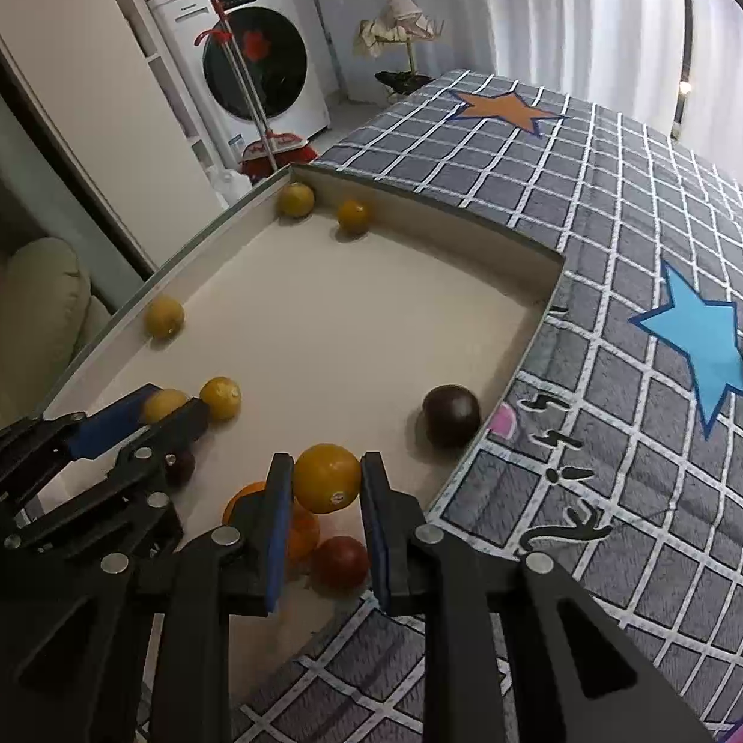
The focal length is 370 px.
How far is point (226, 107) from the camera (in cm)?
102.0
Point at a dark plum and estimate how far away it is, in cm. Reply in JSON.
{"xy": [450, 416], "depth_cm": 14.6}
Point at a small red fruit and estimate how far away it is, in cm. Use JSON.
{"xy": [340, 563], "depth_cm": 12.6}
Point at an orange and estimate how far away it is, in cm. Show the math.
Location: (326, 477)
Endpoints: (326, 443), (326, 514)
Size in pixels = 514 - 443 = 71 px
True size ≈ 2.2 cm
Depth = focal length × true size / size in pixels = 370 × 2.2 / 71 = 11.5 cm
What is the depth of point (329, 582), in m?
0.13
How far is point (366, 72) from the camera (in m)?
1.36
